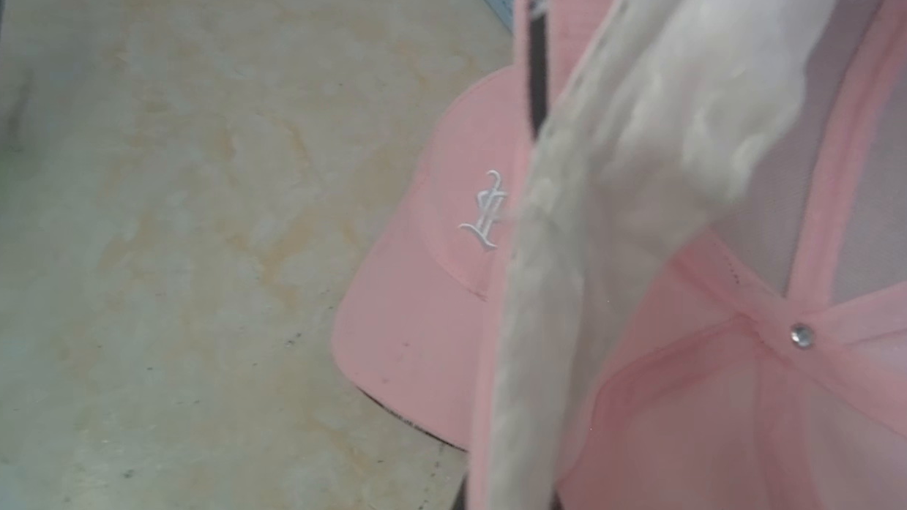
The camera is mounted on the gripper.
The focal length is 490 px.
Q: How far forward is the metal button seen at [804, 334], measured from the fingertips along where the gripper points in inches? Answer in JSON.
A: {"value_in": 3.2}
Q: does the gripper need to shift right to line up with the metal button seen at [804, 334]
Answer in JSON.
A: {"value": true}
